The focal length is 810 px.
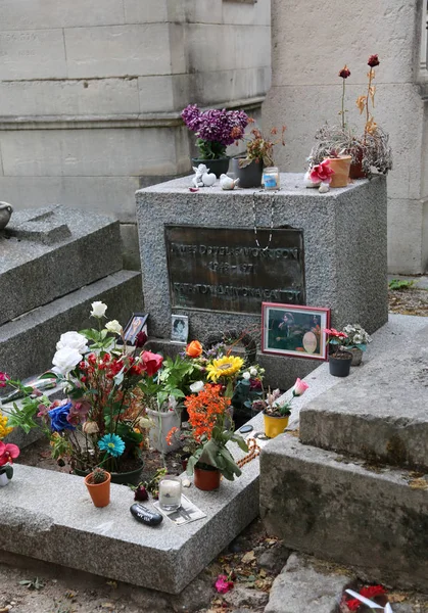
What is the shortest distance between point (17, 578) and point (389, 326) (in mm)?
3480

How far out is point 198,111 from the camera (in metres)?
6.27

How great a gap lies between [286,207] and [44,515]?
2.67 metres

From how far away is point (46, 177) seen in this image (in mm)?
8289

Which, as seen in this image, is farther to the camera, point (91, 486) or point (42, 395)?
point (42, 395)

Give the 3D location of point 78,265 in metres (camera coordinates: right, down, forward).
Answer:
(-1.11, -0.34, 6.59)

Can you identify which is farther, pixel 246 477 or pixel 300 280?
pixel 300 280

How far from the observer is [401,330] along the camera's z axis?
612 centimetres

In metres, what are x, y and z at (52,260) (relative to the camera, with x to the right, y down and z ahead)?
(-1.25, -0.36, 6.27)

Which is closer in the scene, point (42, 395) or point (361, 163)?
point (42, 395)

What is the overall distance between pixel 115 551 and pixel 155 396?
1.43m

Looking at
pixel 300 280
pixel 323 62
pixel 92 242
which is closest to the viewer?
pixel 300 280

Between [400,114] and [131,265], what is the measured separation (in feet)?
10.6

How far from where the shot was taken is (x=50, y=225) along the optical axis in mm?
6539

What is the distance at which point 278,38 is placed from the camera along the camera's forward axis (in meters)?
9.16

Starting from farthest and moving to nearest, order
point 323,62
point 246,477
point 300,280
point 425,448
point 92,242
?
point 323,62
point 92,242
point 300,280
point 246,477
point 425,448

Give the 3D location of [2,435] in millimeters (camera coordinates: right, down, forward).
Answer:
(-1100, 672, 4195)

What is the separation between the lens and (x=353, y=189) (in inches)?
218

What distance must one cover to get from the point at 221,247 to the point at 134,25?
2.85m

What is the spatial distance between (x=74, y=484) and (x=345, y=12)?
6.38 metres

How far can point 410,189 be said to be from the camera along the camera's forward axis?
8578 millimetres

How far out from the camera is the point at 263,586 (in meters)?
3.67

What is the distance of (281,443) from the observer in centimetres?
382
